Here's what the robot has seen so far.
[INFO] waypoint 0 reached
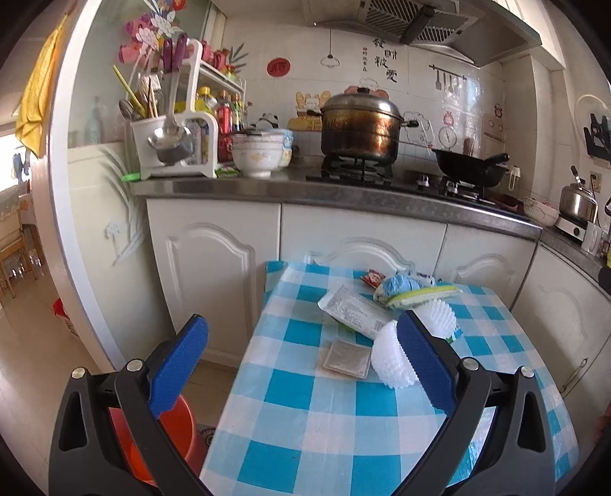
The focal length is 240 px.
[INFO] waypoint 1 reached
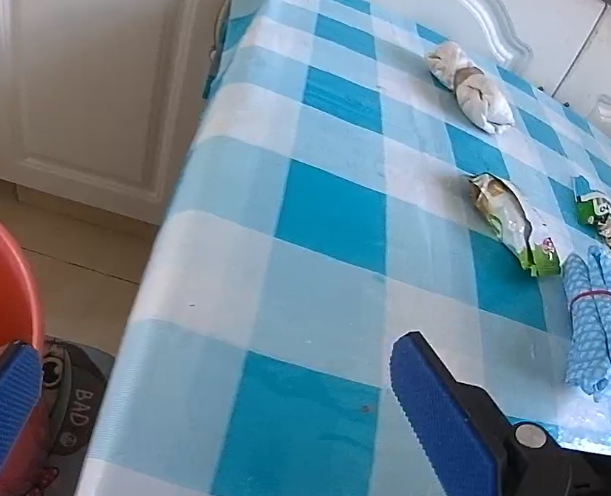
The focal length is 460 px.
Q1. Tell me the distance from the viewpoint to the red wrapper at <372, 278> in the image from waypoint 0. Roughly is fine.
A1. 50 cm

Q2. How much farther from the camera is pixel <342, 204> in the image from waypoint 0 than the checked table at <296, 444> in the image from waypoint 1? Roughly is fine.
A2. 36 cm

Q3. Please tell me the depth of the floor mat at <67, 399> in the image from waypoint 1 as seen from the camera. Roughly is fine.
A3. 39 cm

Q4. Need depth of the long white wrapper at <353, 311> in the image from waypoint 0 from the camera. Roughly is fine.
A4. 37 cm

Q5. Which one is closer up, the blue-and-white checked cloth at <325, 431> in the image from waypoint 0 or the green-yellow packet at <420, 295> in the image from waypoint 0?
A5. the blue-and-white checked cloth

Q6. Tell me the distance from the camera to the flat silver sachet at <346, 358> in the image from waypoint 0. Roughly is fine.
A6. 31 cm

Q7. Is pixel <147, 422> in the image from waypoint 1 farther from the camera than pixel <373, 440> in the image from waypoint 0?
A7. no

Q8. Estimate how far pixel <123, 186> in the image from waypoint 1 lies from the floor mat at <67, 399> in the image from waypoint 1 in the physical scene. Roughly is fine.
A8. 41 cm

